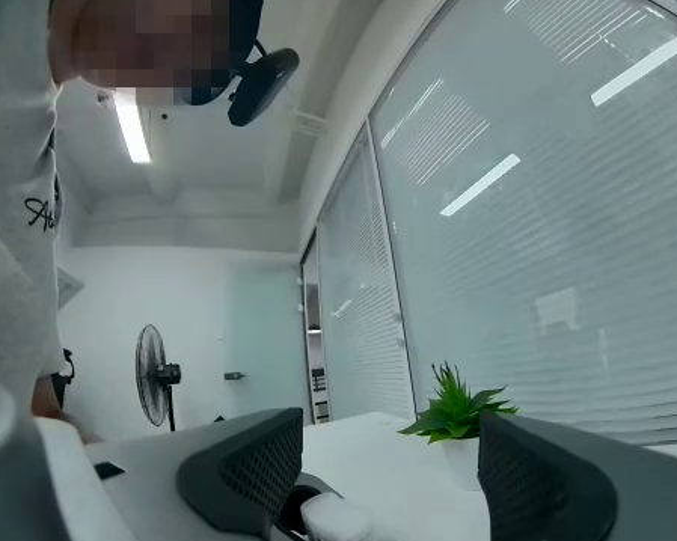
I need to know: is the surface at 243,391 over 290 cm from the camera? Yes or no? -> No.
I need to know: is the surface at 520,291 over 70 cm from the camera? Yes or no? -> No.
I need to know: is the surface at 430,366 over 38 cm from the camera? Yes or no? -> Yes.
